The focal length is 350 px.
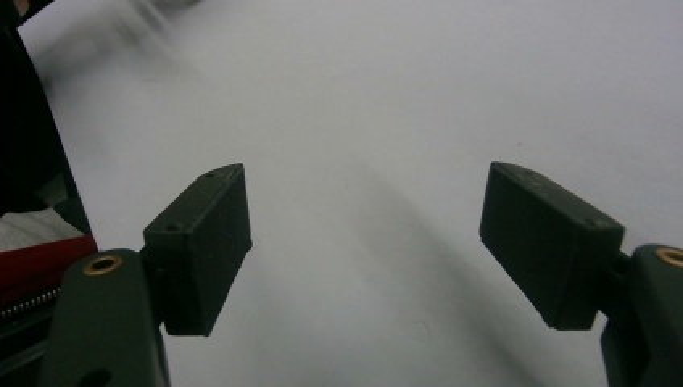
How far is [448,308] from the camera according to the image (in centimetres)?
12.7

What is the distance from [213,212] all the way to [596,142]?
0.15 meters

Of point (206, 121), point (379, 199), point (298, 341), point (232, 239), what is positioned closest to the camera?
point (232, 239)

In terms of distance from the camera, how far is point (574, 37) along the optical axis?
0.17 meters

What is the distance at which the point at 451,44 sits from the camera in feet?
0.64

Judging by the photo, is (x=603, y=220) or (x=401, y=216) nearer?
(x=603, y=220)

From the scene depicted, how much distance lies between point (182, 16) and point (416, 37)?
0.23 meters

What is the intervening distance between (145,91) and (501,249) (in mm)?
277

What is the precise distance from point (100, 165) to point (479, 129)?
24.1 centimetres

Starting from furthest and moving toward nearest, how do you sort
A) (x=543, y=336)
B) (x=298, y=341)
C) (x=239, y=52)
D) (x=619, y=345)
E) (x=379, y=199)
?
(x=239, y=52) → (x=379, y=199) → (x=298, y=341) → (x=543, y=336) → (x=619, y=345)

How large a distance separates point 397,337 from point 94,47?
388 millimetres

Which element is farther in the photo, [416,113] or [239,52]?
[239,52]

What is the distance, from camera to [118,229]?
0.20m

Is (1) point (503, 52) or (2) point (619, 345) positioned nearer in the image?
(2) point (619, 345)

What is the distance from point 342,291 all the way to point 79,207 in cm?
27.2

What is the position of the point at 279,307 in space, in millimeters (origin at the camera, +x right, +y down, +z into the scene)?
(-26, 48, 147)

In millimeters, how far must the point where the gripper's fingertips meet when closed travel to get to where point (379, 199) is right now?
47

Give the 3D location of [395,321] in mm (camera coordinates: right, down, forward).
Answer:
(20, 48, 130)

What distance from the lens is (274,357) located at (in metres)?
0.14

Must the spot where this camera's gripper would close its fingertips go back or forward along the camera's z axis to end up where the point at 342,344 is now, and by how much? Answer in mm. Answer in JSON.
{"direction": "forward", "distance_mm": 19}

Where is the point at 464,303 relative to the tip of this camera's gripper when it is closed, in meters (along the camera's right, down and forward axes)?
(0.036, 0.033, 0.014)

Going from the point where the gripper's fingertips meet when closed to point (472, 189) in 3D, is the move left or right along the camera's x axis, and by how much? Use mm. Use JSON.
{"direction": "right", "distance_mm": 47}

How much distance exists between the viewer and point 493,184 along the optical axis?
99mm

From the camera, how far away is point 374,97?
0.628ft

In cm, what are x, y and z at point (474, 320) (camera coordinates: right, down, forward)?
(4.7, 4.5, 12.2)

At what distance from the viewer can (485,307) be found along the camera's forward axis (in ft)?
0.41

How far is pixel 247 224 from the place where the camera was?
105mm
